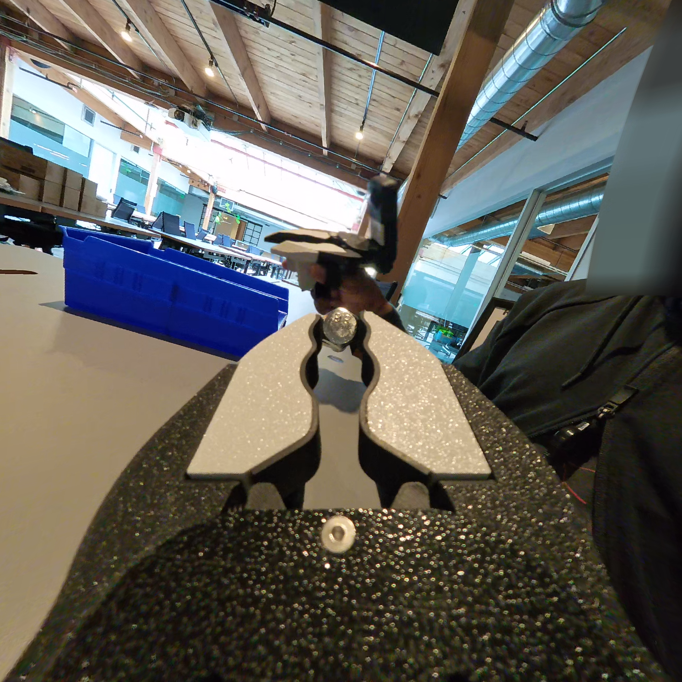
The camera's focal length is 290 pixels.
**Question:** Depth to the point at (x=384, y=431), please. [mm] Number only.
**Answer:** 73

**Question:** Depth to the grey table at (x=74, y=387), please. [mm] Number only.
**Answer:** 238

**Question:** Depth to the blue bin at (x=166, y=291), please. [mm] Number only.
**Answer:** 392

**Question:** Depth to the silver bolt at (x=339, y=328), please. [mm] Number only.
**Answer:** 126

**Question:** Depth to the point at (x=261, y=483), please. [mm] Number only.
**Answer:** 64

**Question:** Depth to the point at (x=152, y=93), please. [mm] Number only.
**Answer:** 4948

